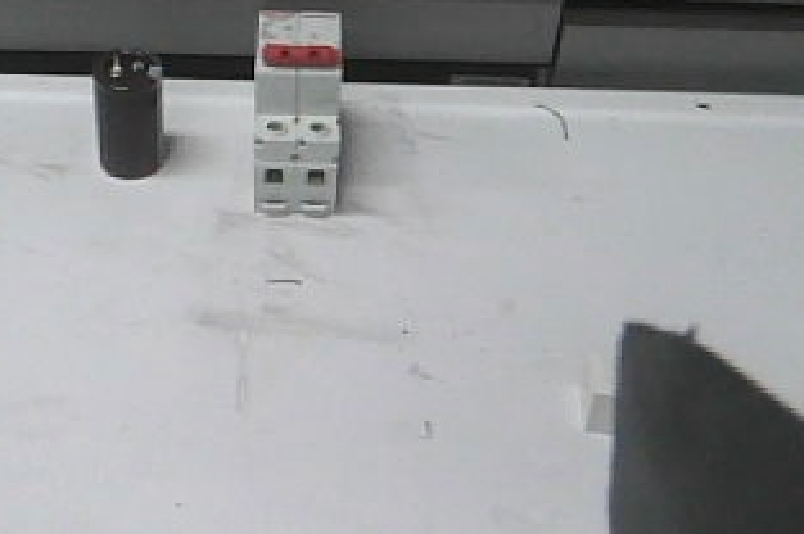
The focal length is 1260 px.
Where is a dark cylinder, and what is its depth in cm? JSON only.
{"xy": [127, 75], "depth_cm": 53.4}
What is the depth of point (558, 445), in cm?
45.0
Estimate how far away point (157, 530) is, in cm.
42.1
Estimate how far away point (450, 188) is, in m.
0.555
